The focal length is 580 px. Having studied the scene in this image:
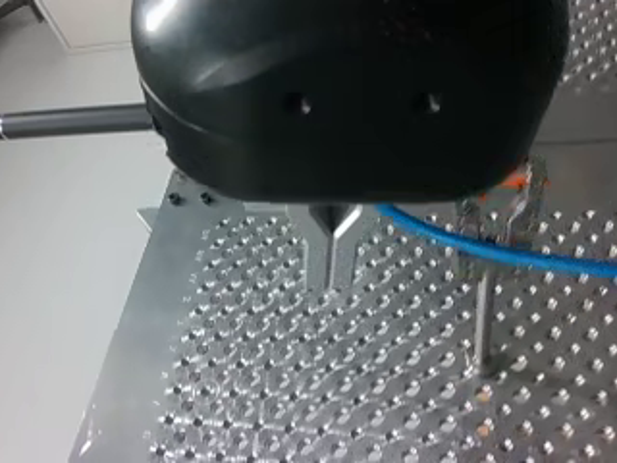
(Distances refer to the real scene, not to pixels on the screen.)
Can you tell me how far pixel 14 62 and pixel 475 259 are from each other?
2.173 m

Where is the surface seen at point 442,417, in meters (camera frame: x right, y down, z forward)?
(0.076, 0.106, 0.335)

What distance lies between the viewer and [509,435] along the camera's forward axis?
1.063ft

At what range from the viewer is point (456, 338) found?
0.365 m

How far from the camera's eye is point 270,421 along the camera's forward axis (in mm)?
354

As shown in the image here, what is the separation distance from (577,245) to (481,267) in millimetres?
157

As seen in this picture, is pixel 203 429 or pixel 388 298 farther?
pixel 388 298

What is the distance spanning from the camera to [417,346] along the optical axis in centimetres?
36.6

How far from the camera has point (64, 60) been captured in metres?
1.972

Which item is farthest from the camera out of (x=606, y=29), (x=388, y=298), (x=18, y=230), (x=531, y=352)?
(x=18, y=230)

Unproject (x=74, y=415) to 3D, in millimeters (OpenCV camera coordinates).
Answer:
(-482, 379, 1180)

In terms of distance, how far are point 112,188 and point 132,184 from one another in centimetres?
5.6

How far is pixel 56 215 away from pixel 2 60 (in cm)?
85.6

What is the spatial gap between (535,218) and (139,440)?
0.886 ft

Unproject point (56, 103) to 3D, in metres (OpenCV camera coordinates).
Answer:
(-0.794, -0.405, 1.838)

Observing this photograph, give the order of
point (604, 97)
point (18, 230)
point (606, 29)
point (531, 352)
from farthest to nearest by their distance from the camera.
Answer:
point (18, 230) > point (606, 29) > point (604, 97) > point (531, 352)

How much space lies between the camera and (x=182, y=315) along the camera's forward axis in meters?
0.416

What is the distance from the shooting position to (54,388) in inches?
48.67

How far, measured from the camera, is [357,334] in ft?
1.243

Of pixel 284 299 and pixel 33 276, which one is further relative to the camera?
pixel 33 276

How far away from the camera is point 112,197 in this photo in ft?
5.119

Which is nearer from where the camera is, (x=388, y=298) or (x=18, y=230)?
(x=388, y=298)

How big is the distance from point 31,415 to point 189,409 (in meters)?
1.016
